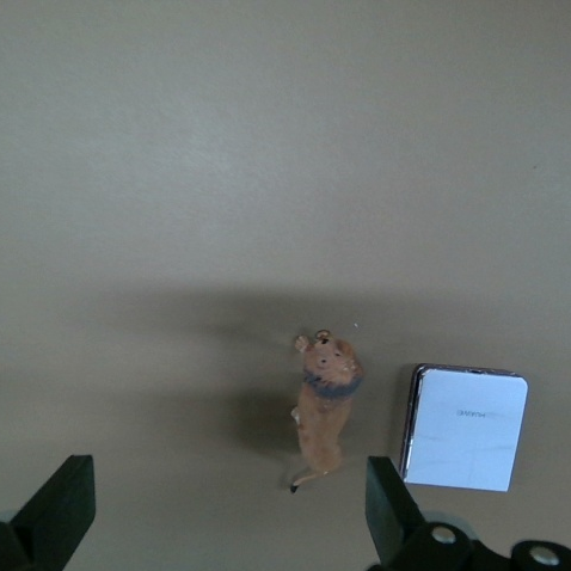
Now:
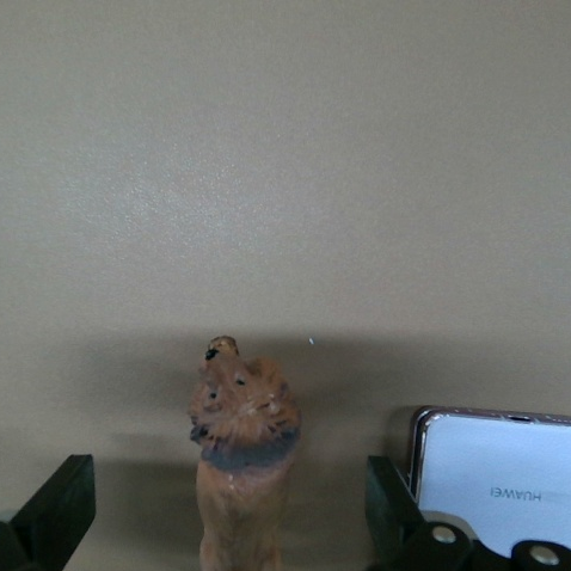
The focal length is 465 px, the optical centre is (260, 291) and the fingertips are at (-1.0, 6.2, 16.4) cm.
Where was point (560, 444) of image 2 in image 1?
[498, 386]
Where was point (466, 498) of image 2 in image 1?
[442, 417]
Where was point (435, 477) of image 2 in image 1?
[426, 404]
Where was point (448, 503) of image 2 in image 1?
[432, 419]
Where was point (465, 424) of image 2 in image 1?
[445, 374]
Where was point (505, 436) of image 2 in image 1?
[467, 381]
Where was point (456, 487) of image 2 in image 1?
[438, 410]
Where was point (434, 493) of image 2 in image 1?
[424, 414]
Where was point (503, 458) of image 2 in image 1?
[465, 393]
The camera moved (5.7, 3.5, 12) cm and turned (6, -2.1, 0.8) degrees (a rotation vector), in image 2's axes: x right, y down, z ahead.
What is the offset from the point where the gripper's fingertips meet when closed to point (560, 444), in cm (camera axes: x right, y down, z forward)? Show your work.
Same point in image 1: (498, 386)
Lens distortion: small
With the camera's turn undone = (498, 386) rotated by (-6, 2.1, -0.8) degrees = (529, 437)
Parallax in x = 529 - 560 = -31 px
Pixels from centre = 529 - 260 = 269 px
Depth = (focal length * move right - pixels from centre * move ahead) / parallax = (465 * 5.7 - 269 * 12) / (-31) = (2650.5 - 3228) / (-31) = -577.5 / (-31) = 18.6 cm
Right of the camera = (x - centre x) * depth / focal length = (560 - 260) * 18.6 / 465 = 12.0 cm
Down from the camera = (y - centre y) * depth / focal length = (444 - 291) * 18.6 / 465 = 6.1 cm
From the fingertips = (right, down, depth) - fingertips = (12.0, 6.1, 18.6) - (-1.0, 6.2, 16.4) = (13.0, -0.1, 2.2) cm
Would the fingertips close on that exact spot? no
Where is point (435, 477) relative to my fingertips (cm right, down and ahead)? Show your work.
Same point in image 1: (426, 404)
Lens distortion: small
With the camera's turn undone = (426, 404) rotated by (-6, 2.1, -0.8) degrees = (453, 457)
Parallax in y = 457 - 477 = -20 px
Pixels from centre = 457 - 291 = 166 px
Depth = (focal length * move down - pixels from centre * move ahead) / parallax = (465 * 3.5 - 166 * 12) / (-20) = (1627.5 - 1992) / (-20) = -364.5 / (-20) = 18.2 cm
Right of the camera = (x - centre x) * depth / focal length = (435 - 260) * 18.2 / 465 = 6.8 cm
Down from the camera = (y - centre y) * depth / focal length = (477 - 291) * 18.2 / 465 = 7.3 cm
From the fingertips = (right, down, depth) - fingertips = (6.8, 7.3, 18.2) - (-1.0, 6.2, 16.4) = (7.8, 1.1, 1.8) cm
Would the fingertips close on that exact spot? no
